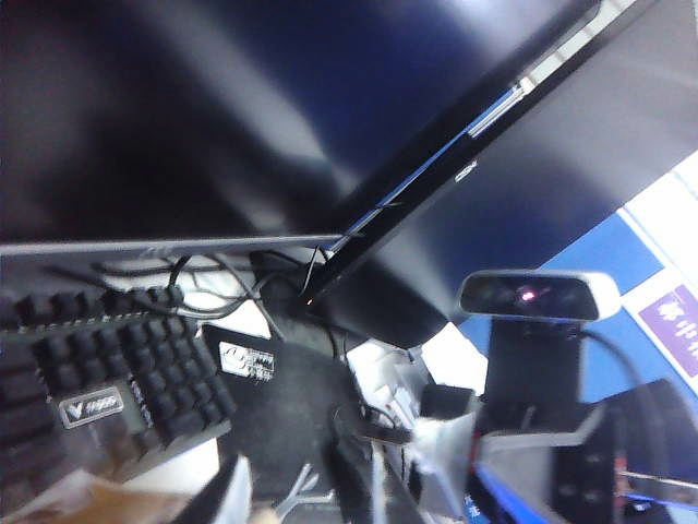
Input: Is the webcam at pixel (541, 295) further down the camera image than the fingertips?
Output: No.
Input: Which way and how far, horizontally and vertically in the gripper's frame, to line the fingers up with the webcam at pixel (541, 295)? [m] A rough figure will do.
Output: 0.10 metres to the right, 0.05 metres down.
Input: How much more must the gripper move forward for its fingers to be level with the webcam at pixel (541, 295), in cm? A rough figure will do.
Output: 14 centimetres.
